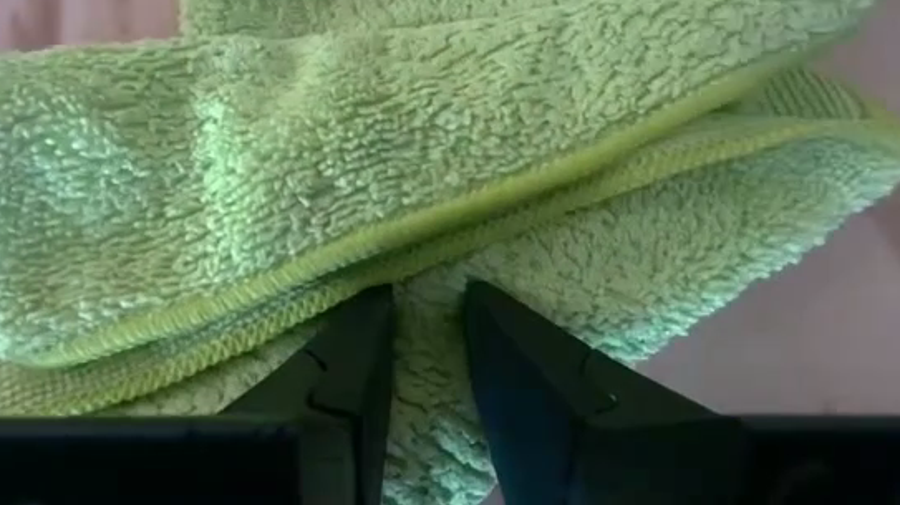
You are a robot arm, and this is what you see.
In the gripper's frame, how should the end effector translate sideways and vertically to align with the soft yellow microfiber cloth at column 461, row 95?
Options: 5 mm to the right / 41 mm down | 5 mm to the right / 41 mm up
5 mm to the right / 41 mm up
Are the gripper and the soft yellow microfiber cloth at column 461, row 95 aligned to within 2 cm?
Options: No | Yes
No
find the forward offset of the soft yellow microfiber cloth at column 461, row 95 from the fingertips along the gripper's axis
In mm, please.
15 mm
